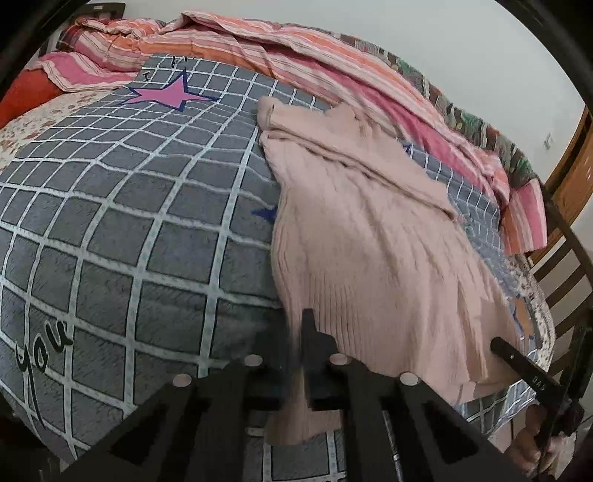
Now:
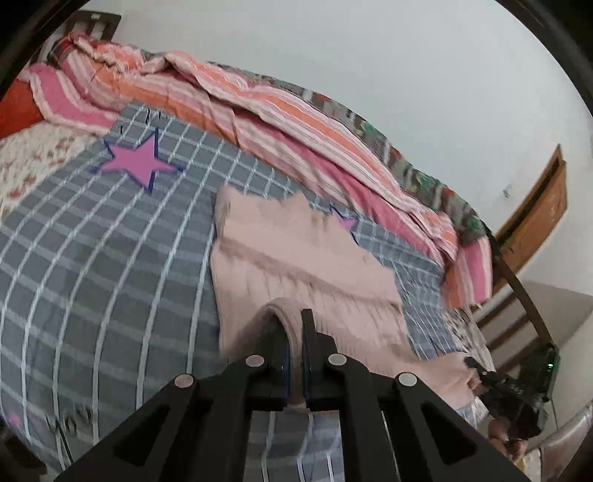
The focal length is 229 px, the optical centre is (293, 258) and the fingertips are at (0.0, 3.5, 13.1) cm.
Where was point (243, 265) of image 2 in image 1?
[297, 147]
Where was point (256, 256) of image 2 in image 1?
[309, 143]
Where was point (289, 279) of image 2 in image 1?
[345, 166]
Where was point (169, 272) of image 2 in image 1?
[201, 158]
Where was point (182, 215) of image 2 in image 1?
[219, 125]
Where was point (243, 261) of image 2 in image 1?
[296, 144]
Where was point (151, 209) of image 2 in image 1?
[183, 121]
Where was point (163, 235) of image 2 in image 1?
[196, 135]
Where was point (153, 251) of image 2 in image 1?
[184, 146]
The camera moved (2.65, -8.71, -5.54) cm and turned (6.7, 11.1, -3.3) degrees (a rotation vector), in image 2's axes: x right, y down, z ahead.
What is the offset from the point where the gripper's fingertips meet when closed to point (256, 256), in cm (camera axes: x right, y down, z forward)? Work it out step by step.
Match in image 1: (309, 143)
Lens distortion: too large to triangulate
Estimated depth ≈ 30.8 cm
Right of the camera = (x − centre x) × depth / focal length = (256 − 293) × 30.8 / 229 = -5.0 cm
Down from the camera = (y − centre y) × depth / focal length = (256 − 258) × 30.8 / 229 = -0.3 cm
From the fingertips = (right, down, depth) − fingertips = (-5.0, -0.3, 30.8) − (0.0, 3.5, 13.1) = (-5.0, -3.8, 17.7) cm
Between the fingers? no
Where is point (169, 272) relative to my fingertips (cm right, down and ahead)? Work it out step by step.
Match in image 1: (201, 158)
Lens distortion: too large to triangulate
Estimated depth ≈ 22.0 cm
Right of the camera ≈ -13.4 cm
Down from the camera ≈ 1.6 cm
From the fingertips = (right, down, depth) − fingertips = (-13.4, 1.6, 22.0) − (0.0, 3.5, 13.1) = (-13.4, -1.9, 8.9) cm
Between the fingers? no
